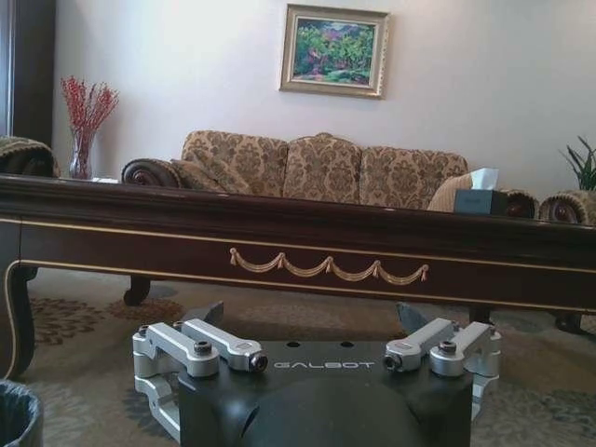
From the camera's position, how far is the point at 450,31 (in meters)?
2.81

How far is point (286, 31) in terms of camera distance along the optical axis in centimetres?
282.1

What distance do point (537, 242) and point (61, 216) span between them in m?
1.09

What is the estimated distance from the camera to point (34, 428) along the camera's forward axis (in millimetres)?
370

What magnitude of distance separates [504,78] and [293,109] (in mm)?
1658

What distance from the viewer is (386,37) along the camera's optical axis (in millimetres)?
2801

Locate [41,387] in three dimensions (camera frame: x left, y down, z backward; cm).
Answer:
(61.0, 39.2, -87.4)

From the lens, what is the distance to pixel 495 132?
9.307ft

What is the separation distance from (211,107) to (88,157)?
102.2 cm

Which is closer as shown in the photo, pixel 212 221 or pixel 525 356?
pixel 212 221

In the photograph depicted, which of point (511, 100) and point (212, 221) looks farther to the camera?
point (511, 100)

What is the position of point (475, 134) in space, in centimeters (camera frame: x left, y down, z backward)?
(-142.4, -71.8, -284.2)

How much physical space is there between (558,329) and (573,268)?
1159 millimetres

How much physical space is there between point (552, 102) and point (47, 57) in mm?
3920

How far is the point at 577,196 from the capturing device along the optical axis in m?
1.68

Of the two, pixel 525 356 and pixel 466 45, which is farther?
pixel 466 45

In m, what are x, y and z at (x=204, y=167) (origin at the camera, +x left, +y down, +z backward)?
(0.520, -0.343, -2.123)

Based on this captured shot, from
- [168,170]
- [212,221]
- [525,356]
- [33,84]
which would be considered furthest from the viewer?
[33,84]

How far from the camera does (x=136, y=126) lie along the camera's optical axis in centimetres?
289.2

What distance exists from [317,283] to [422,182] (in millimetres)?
1935

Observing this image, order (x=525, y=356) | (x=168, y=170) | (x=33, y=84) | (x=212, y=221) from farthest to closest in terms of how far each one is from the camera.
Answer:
(x=33, y=84) → (x=168, y=170) → (x=525, y=356) → (x=212, y=221)

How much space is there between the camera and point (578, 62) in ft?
9.20

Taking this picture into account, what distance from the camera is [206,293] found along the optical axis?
5.985ft
